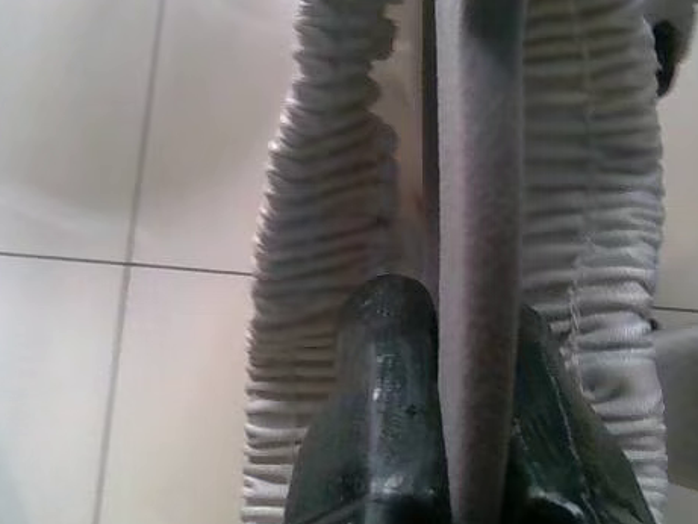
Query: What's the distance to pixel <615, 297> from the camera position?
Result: 0.11 m
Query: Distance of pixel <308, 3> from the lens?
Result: 0.12 m
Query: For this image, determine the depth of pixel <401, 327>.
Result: 0.07 m
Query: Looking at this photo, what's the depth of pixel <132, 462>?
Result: 0.80 m
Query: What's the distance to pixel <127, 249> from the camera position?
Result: 0.82 m
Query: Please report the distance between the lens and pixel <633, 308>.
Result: 0.11 m
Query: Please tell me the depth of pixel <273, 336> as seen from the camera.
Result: 0.13 m
